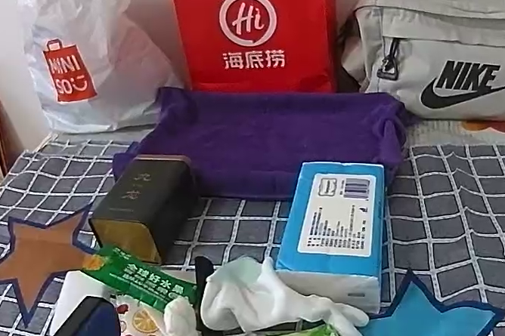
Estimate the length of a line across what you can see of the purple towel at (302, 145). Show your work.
True size ≈ 35.2 cm
Endpoints: (141, 140), (403, 149)
Size in pixels = sqrt((403 - 141)^2 + (149 - 140)^2) = 262 px
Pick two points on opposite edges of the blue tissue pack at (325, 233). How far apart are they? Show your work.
True size ≈ 8.9 cm
Endpoints: (284, 231), (382, 238)
Size in pixels = sqrt((382 - 284)^2 + (238 - 231)^2) = 98 px
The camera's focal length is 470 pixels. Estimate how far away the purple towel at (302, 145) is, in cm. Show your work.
Depth = focal length * true size / size in pixels = 470 * 35.2 / 262 = 63.1 cm
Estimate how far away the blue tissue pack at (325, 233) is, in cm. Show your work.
Depth = focal length * true size / size in pixels = 470 * 8.9 / 98 = 42.7 cm
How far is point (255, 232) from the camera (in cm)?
50.6
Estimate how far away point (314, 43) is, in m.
0.661
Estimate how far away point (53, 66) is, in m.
0.620
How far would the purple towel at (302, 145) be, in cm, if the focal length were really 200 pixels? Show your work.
Depth = focal length * true size / size in pixels = 200 * 35.2 / 262 = 26.9 cm
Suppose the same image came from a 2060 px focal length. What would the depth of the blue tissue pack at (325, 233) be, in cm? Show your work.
Depth = focal length * true size / size in pixels = 2060 * 8.9 / 98 = 187.1 cm
